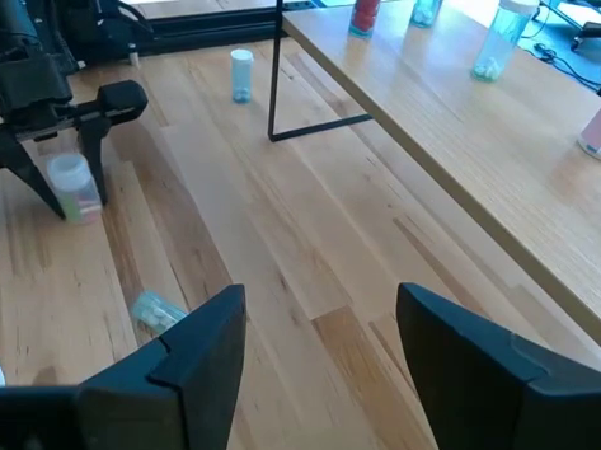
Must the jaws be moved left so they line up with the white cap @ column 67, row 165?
yep
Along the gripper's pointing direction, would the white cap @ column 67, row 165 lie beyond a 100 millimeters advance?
yep
